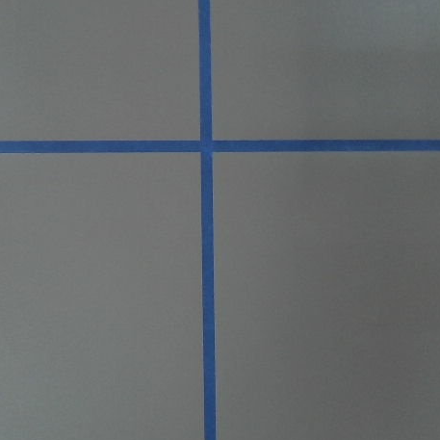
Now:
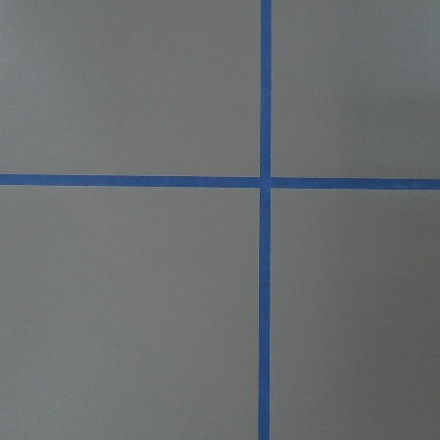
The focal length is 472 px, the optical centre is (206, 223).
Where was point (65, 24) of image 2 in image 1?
out of view
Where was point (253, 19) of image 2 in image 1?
out of view
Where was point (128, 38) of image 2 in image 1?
out of view
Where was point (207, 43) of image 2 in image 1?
out of view
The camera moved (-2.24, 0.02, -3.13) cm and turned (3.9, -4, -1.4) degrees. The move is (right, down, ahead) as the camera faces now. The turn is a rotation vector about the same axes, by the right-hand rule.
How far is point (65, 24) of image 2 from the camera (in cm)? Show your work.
In image 1: out of view, so can't triangulate
Estimated depth ≈ 40.1 cm
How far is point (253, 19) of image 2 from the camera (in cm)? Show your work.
In image 1: out of view, so can't triangulate
Estimated depth ≈ 39.7 cm
